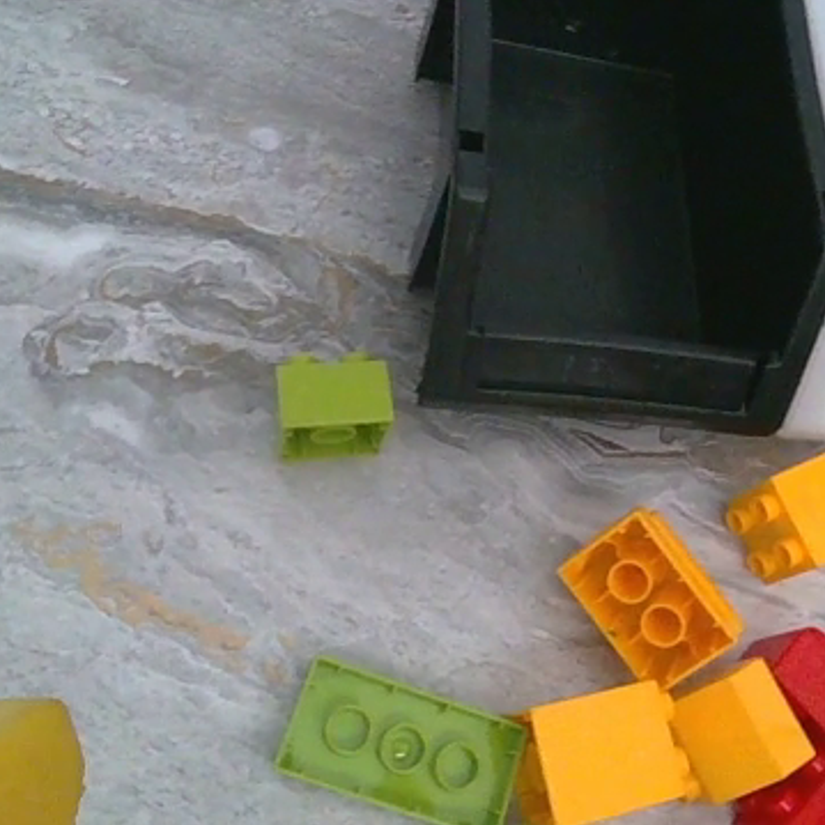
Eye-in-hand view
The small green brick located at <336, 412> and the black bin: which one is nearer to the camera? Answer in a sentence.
The small green brick is closer to the camera.

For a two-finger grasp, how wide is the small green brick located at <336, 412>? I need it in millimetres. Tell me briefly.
31 millimetres or so.

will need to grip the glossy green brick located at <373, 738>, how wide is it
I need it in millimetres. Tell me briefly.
About 31 millimetres, judging by the image.

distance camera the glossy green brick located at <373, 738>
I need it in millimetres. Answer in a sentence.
It's 249 millimetres away.

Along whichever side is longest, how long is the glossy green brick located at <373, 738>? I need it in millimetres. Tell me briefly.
About 63 millimetres.

